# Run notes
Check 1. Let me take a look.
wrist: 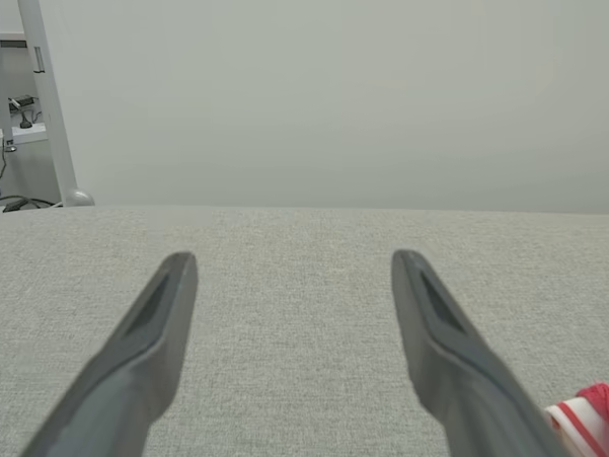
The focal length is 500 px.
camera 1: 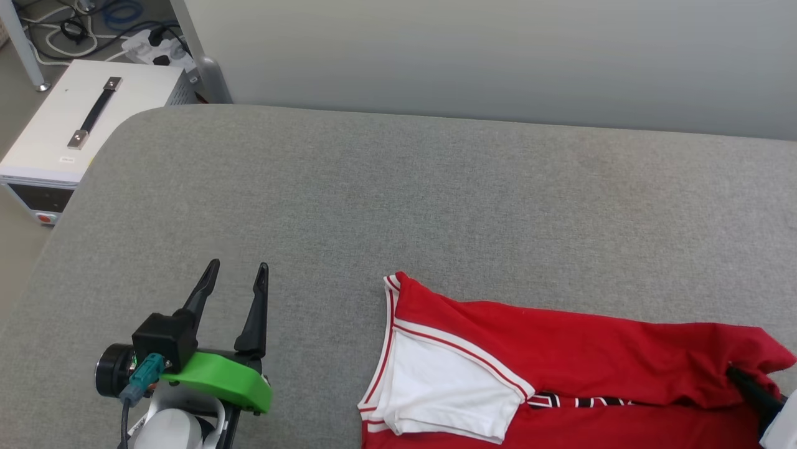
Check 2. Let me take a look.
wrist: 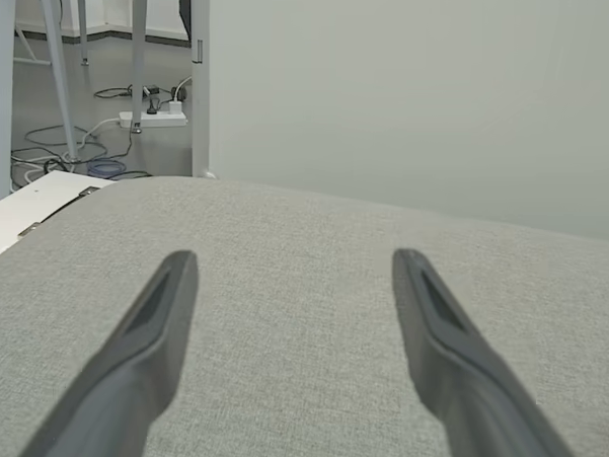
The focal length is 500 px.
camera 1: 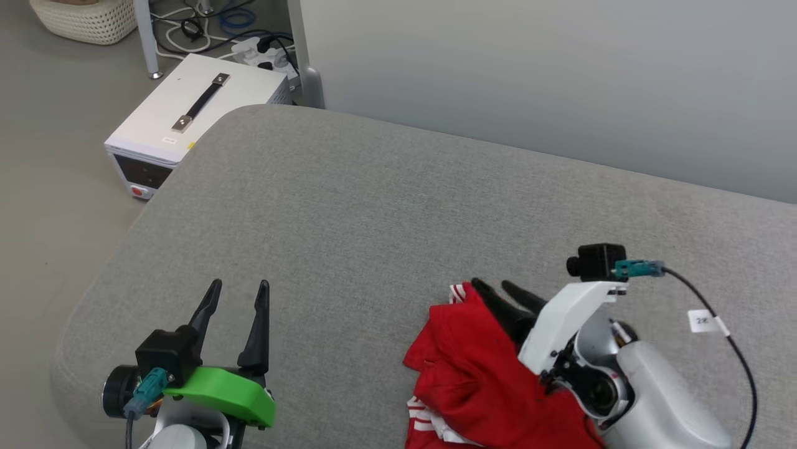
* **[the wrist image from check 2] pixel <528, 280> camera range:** 41 centimeters.
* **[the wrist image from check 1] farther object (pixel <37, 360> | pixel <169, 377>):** Pixel <37, 360>.
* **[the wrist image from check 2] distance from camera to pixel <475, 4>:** 63 centimeters.
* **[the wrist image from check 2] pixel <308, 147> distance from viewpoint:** 78 centimeters.
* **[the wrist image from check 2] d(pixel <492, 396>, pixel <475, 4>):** 67 centimeters.
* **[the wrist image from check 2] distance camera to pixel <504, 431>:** 7 centimeters.
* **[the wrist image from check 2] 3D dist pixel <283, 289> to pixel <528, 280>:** 20 centimeters.
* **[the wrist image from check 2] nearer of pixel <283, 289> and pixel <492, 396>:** Pixel <492, 396>.
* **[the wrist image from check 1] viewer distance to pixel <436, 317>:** 9 centimeters.
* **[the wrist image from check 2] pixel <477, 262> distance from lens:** 43 centimeters.
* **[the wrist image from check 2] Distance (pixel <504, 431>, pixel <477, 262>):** 38 centimeters.
